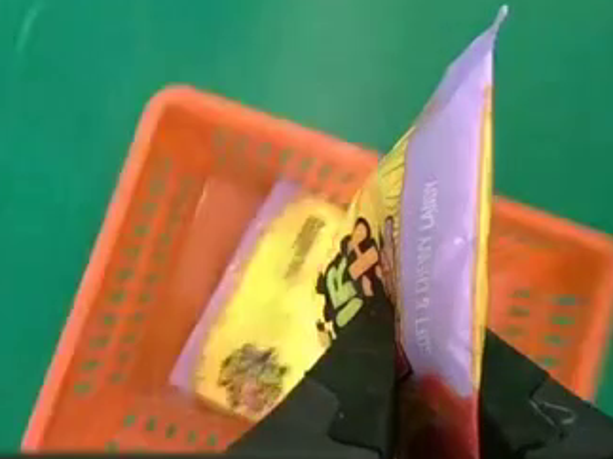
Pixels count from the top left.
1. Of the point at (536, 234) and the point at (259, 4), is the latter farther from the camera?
yep
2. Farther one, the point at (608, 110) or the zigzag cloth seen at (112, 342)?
no zigzag cloth in this image
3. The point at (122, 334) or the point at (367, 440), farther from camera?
the point at (122, 334)
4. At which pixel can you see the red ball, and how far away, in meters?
red ball not visible
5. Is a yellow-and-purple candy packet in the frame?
yep
